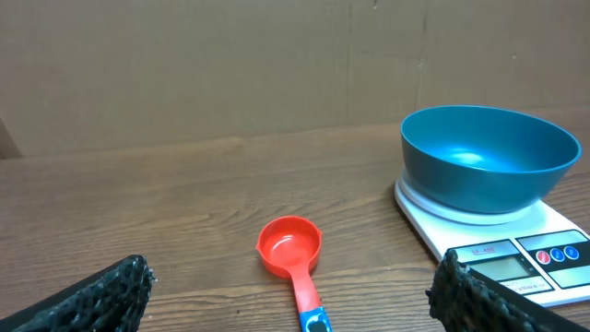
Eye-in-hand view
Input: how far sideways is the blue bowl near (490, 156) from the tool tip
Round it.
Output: 25 cm right
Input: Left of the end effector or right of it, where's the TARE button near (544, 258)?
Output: right
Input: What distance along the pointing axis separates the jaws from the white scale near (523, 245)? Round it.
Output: 16 cm
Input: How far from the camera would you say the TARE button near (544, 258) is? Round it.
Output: 28 cm
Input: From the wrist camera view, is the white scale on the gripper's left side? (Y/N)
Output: N
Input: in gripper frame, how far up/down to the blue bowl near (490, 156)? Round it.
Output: 8 cm down
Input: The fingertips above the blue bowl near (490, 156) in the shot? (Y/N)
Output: N
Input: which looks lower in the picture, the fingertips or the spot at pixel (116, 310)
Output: the spot at pixel (116, 310)
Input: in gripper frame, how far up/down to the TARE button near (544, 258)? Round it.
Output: 13 cm down
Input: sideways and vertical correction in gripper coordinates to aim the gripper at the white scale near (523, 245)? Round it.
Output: 22 cm right / 12 cm down
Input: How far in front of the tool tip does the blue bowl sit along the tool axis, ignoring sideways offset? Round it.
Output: 28 cm
